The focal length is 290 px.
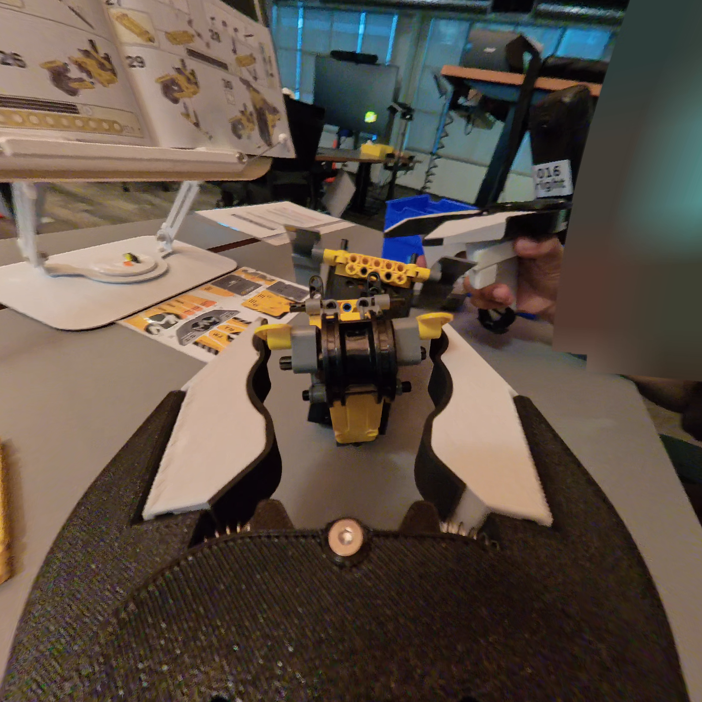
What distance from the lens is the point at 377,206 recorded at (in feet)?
14.535

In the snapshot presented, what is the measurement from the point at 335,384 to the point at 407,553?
7.0 centimetres

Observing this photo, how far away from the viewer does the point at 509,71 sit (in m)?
1.279

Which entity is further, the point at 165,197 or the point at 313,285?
the point at 165,197

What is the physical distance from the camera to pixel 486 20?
15.144 ft

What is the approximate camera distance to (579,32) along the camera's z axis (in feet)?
14.258

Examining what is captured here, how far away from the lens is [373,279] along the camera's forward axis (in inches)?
7.60

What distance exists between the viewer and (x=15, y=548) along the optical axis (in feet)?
0.459

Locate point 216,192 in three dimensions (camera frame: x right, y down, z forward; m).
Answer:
(-1.632, -1.920, 3.567)

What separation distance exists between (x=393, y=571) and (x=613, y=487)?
274 millimetres

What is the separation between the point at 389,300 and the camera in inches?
5.80

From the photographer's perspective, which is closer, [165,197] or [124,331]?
[124,331]

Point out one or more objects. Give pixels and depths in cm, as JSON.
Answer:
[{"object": "loose black wheel", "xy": [495, 319], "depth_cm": 33.7}, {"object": "grey table", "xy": [95, 399], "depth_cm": 21.2}]

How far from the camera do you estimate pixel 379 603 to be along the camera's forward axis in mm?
44

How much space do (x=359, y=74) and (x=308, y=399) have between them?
646.1 centimetres

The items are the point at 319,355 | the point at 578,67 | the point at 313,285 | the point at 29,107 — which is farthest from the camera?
the point at 578,67

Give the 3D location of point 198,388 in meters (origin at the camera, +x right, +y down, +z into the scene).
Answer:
(-0.047, 0.011, 0.091)

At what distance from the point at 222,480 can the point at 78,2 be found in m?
0.349
